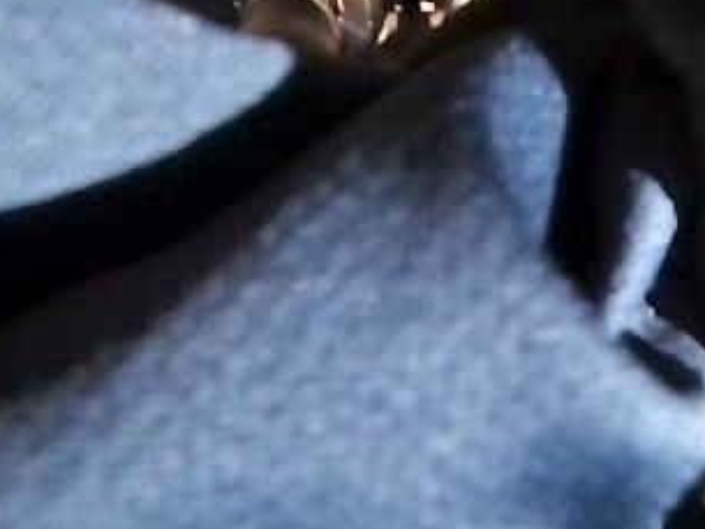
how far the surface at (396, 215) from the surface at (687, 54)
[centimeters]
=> 2.9 centimeters
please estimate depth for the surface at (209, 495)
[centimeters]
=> 6.6 centimeters
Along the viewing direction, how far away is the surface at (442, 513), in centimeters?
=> 7.0 centimeters
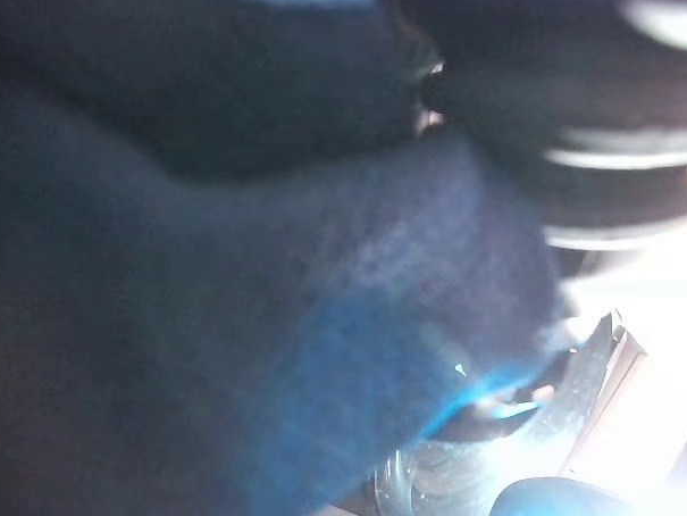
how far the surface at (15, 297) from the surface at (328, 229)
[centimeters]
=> 6.0 centimeters
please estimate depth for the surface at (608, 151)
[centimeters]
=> 8.5 centimeters
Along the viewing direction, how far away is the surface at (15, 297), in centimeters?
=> 6.7 centimeters
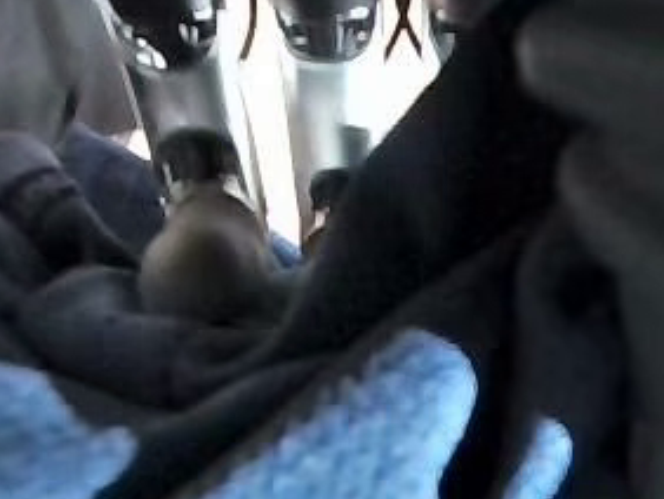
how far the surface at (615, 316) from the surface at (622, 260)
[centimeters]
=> 0.9 centimeters
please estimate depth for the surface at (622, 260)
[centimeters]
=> 6.7 centimeters
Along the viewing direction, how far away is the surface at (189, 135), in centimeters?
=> 13.4 centimeters
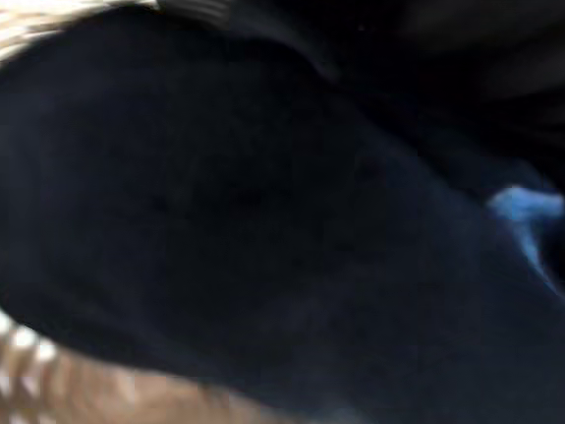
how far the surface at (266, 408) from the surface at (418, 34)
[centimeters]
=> 10.1 centimeters
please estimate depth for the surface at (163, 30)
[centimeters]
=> 7.2 centimeters
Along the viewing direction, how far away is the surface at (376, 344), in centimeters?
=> 5.2 centimeters
